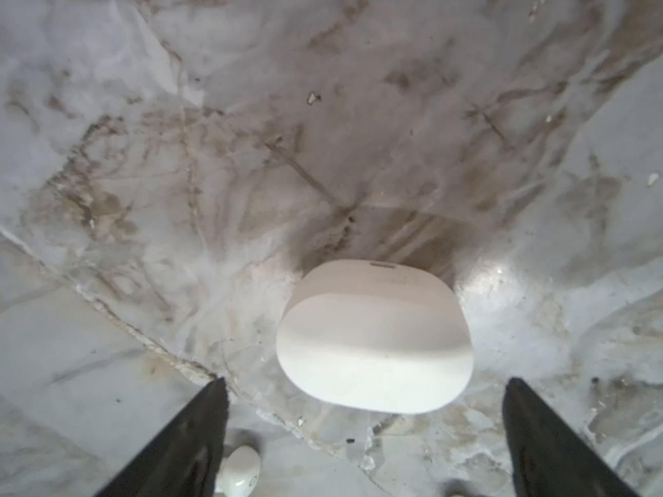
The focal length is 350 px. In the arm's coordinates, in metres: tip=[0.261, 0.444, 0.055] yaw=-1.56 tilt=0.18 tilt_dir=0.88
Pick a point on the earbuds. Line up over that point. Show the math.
Earbuds: at (238, 473)
Where the gripper would land: (366, 367)
Offset right in the picture: about -0.055 m
Offset up in the picture: about -0.072 m
Picture right, in the arm's axes = (cos(yaw), sin(yaw)) = (cos(-1.56), sin(-1.56)) = (0.011, -1.000)
Picture up, in the arm's axes = (-sin(yaw), cos(yaw)) = (1.000, 0.011)
Move = offset right * picture right + offset up * picture up = -0.055 * (0.011, -1.000) + (-0.072) * (1.000, 0.011) = (-0.073, 0.054) m
Target = tip + move = (0.261, 0.444) + (-0.073, 0.054) = (0.188, 0.498) m
Length of the move = sqrt((-0.073)^2 + 0.054^2) = 0.091 m
Lined up before the move (within 0.02 m)? 0.091 >= 0.02, so no
